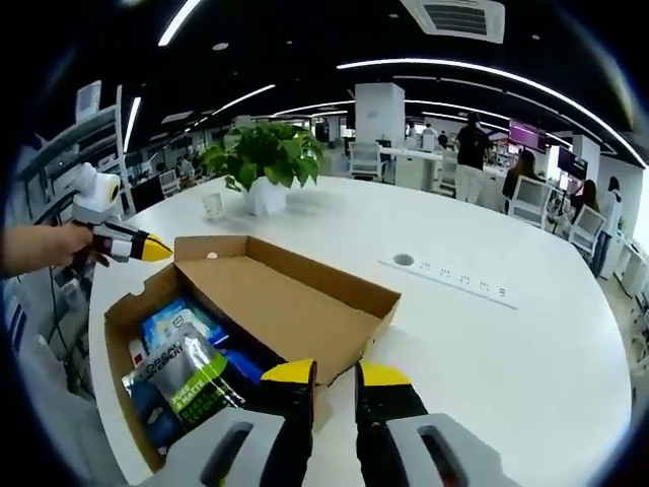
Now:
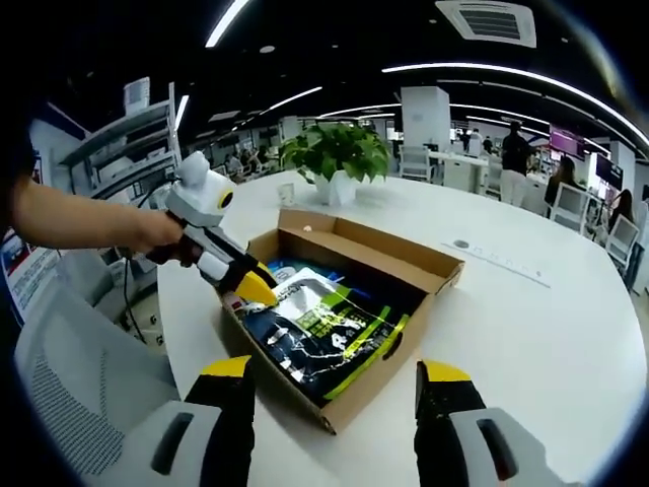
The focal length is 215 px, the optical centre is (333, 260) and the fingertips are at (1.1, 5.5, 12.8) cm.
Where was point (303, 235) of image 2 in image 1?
[193, 275]
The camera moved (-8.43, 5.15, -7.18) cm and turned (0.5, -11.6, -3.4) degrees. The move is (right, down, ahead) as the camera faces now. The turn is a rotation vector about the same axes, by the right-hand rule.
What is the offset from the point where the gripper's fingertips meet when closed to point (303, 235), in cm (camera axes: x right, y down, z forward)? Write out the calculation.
In image 1: (193, 275)
Lens distortion: too large to triangulate
Estimated depth ≈ 35.5 cm
Right of the camera = (x − centre x) × depth ÷ focal length = (303 − 333) × 35.5 ÷ 215 = -5.0 cm
Down from the camera = (y − centre y) × depth ÷ focal length = (235 − 260) × 35.5 ÷ 215 = -4.1 cm
Offset = (right, down, depth) − fingertips = (-5.0, -4.1, 35.5) − (1.1, 5.5, 12.8) = (-6.1, -9.6, 22.7) cm
If I closed now, would that point be between the fingertips? no
